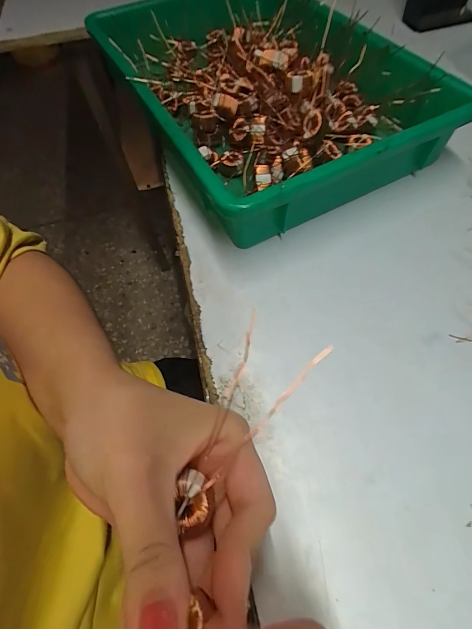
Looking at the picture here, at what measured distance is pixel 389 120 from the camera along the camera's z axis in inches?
12.54

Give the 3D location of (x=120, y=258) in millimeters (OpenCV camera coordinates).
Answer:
(-414, -203, 1215)

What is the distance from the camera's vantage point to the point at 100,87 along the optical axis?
632 mm

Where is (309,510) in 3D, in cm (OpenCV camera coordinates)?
(4.1, 11.0, 19.3)

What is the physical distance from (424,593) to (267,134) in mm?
344

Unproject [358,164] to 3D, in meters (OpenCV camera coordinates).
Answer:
(0.091, -0.111, 0.246)

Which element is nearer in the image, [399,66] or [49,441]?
[49,441]

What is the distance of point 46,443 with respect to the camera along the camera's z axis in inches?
8.30

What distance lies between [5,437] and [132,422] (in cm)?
9.3

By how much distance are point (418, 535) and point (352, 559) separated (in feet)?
0.124

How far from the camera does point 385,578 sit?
17.6 cm

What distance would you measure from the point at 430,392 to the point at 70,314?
246mm

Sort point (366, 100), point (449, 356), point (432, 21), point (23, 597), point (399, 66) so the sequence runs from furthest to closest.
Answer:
point (432, 21), point (366, 100), point (399, 66), point (449, 356), point (23, 597)

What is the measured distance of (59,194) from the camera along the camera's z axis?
159.9cm

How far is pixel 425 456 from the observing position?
0.204 meters

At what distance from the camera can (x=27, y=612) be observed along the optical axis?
0.608 feet

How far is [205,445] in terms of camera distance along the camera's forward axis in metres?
0.155

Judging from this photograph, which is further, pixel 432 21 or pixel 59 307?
pixel 432 21

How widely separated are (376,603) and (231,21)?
1.765ft

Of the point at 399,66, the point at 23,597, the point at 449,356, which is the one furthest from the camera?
the point at 399,66

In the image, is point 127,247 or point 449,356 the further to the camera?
point 127,247

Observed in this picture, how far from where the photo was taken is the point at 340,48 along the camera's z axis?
307mm

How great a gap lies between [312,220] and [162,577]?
262mm
